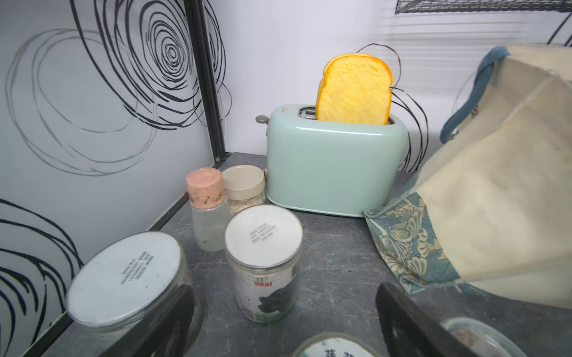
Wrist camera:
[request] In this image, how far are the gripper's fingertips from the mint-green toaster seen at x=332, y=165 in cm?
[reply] 24.3 cm.
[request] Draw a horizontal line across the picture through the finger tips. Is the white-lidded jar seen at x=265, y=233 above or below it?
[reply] Above.
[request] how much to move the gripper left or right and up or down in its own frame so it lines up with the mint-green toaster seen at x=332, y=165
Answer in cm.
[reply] Right by 7.6 cm, down by 3.4 cm.
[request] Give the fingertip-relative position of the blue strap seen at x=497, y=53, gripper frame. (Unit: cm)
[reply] Right by 22.6 cm, up by 10.5 cm, forward by 18.4 cm.
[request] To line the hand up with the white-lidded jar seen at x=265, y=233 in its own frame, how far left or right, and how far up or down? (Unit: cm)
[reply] Left by 2.0 cm, down by 5.3 cm.
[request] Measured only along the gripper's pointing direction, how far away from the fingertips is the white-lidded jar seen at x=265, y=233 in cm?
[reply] 10.2 cm.
